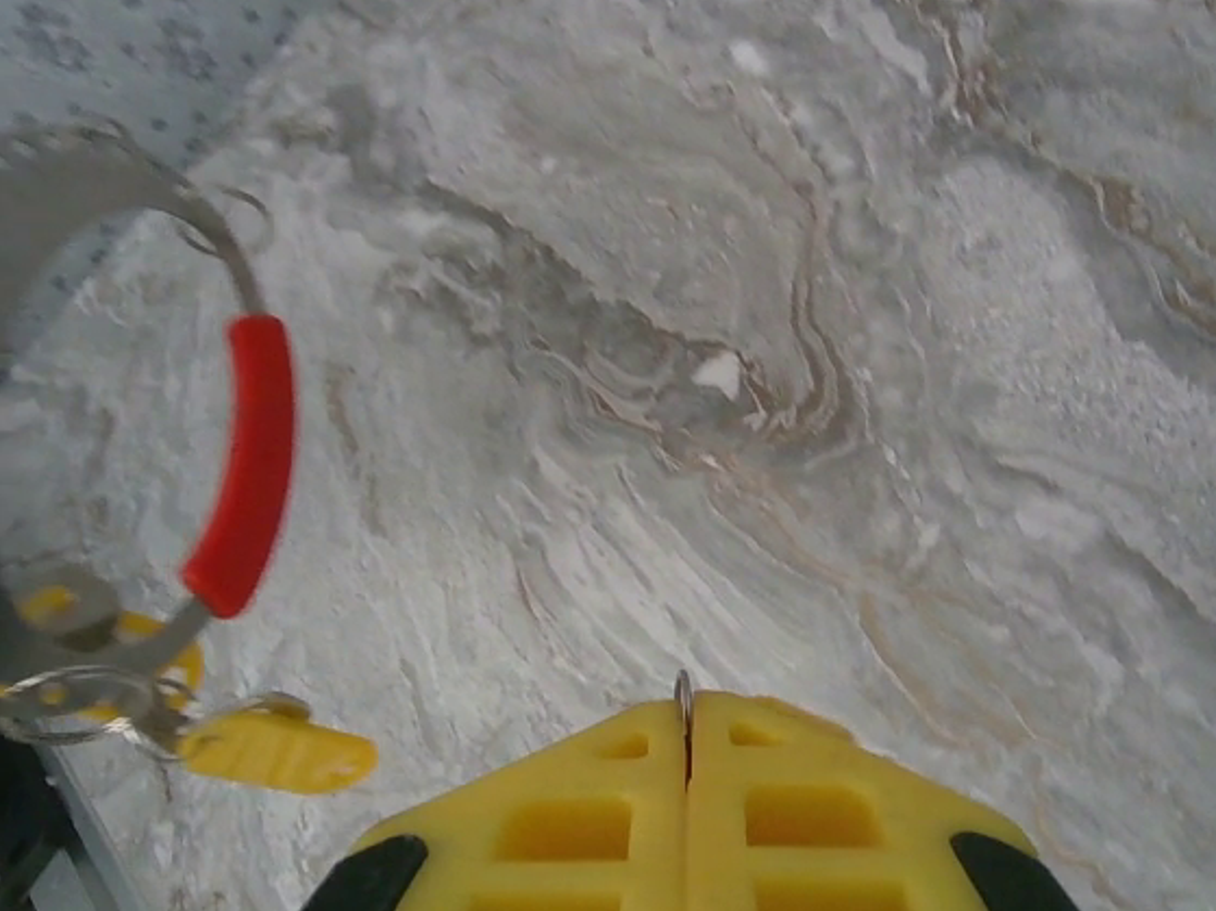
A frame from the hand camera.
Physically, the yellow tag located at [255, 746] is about 4.1cm in length.
